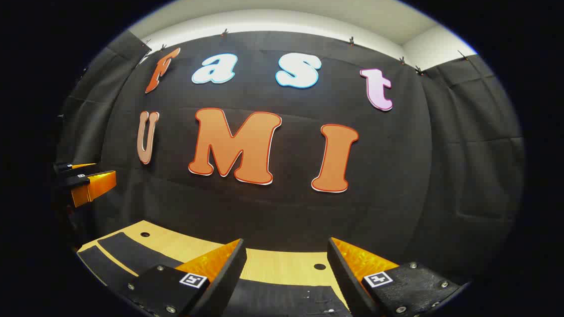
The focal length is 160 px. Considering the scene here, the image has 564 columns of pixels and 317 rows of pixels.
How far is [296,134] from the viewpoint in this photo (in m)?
0.608

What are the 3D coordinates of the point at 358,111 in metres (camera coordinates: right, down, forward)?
(0.333, -0.238, 0.621)

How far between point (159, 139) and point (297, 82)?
0.684 m

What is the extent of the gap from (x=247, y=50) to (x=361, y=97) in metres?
0.597

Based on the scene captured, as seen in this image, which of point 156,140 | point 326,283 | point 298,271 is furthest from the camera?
point 156,140

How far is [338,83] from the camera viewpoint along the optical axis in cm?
61.8

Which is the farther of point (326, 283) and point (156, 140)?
point (156, 140)

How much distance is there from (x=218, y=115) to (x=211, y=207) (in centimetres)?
43.4

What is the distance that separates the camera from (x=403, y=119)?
63.1cm

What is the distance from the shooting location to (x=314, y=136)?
612 millimetres

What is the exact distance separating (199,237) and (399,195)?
1032mm

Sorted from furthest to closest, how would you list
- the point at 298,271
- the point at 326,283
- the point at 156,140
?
the point at 156,140
the point at 298,271
the point at 326,283

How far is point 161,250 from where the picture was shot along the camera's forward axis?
445mm

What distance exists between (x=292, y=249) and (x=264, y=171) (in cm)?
45.1

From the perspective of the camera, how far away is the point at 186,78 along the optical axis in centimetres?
59.6

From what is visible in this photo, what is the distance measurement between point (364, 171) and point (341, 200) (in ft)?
0.570

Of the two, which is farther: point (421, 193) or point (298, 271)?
point (421, 193)

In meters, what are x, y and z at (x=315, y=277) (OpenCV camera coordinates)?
(0.132, 0.527, 0.453)

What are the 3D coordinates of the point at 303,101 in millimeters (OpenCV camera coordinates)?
(84, -264, 609)

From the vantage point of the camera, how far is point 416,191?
0.634 metres

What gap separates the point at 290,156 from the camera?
1.999 feet

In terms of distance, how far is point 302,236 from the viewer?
2.113 feet

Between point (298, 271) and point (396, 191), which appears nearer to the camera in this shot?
point (298, 271)
